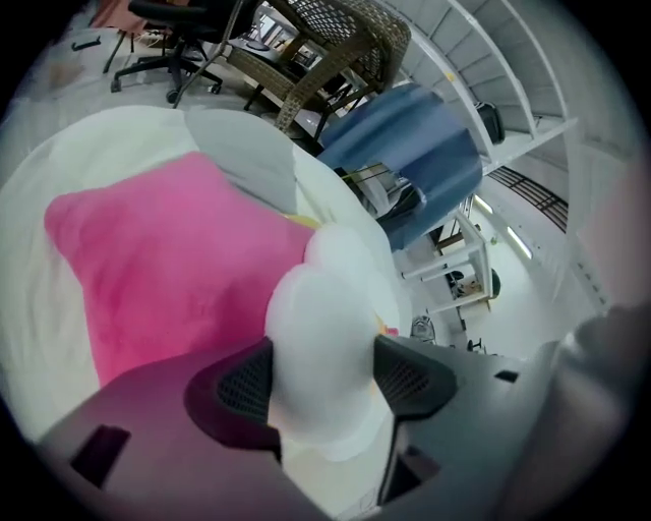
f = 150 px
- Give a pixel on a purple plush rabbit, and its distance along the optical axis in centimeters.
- No purple plush rabbit in this image
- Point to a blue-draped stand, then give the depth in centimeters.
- (408, 153), 33.5 centimetres
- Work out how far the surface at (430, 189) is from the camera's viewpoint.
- Roughly 38.3 centimetres
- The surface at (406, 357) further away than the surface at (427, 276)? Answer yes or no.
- No
